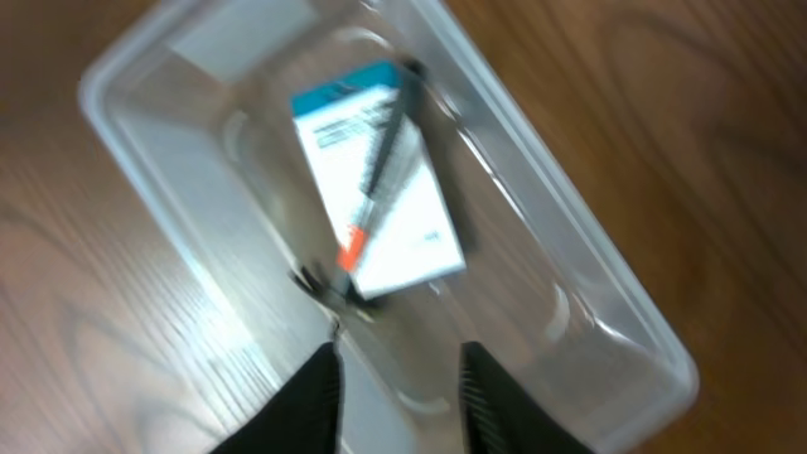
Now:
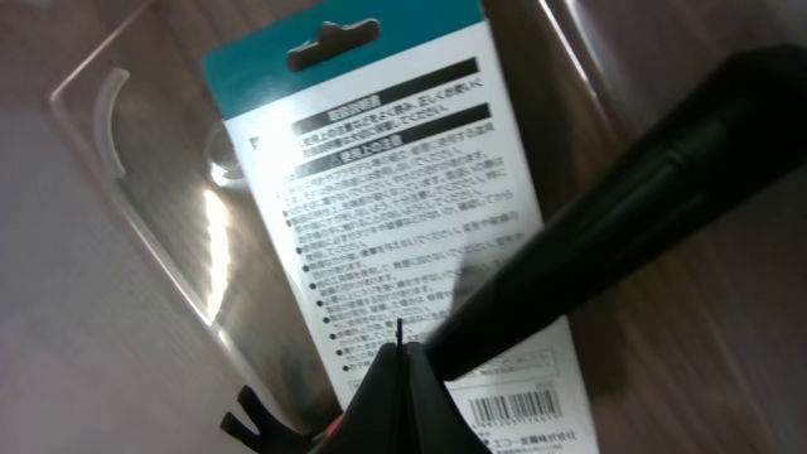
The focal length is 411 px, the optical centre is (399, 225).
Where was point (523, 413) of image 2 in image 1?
[428, 238]
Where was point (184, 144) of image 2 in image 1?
[269, 143]
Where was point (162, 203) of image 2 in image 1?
[256, 173]
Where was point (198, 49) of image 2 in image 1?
[278, 101]
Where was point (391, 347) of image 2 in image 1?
on the gripper
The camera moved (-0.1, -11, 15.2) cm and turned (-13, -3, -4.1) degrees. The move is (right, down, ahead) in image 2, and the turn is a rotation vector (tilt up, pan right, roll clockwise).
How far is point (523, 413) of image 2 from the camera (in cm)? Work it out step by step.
Same point in image 1: (428, 238)
Lens distortion: small
Without the rotation = (428, 238) rotated by (13, 3, 4.1) degrees = (453, 146)
Parallax in y = 146 - 413 = -267 px
Pixels from centre = 146 - 225 = -79 px
Depth = (focal length * move down - pixels from centre * move ahead) / parallax = (411 * (-11) - (-79) * 15.2) / (-267) = (-4521 - (-1200.8)) / (-267) = -3320.2 / (-267) = 12.4 cm
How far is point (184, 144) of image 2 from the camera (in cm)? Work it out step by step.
Same point in image 1: (269, 143)
Lens distortion: small
Without the rotation = (269, 143) rotated by (13, 3, 4.1) degrees = (293, 33)
Parallax in y = 33 - 144 = -111 px
Pixels from centre = 33 - 225 = -192 px
Depth = (focal length * move down - pixels from centre * move ahead) / parallax = (411 * (-11) - (-192) * 15.2) / (-111) = (-4521 - (-2918.4)) / (-111) = -1602.6 / (-111) = 14.4 cm
